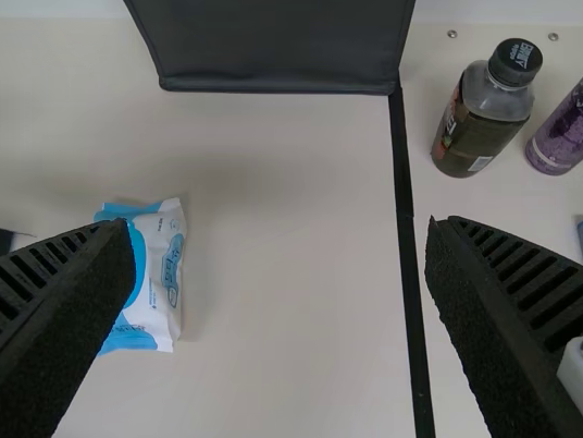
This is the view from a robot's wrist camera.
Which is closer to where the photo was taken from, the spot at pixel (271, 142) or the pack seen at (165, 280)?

the pack seen at (165, 280)

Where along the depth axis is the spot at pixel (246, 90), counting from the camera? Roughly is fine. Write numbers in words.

fifty-three centimetres

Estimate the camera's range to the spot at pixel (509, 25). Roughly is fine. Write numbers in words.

fifty-seven centimetres

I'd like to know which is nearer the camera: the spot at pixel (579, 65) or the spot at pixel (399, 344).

the spot at pixel (399, 344)

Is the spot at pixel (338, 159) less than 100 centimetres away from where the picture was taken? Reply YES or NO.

YES

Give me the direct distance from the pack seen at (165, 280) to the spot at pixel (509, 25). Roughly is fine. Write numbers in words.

fifty-six centimetres

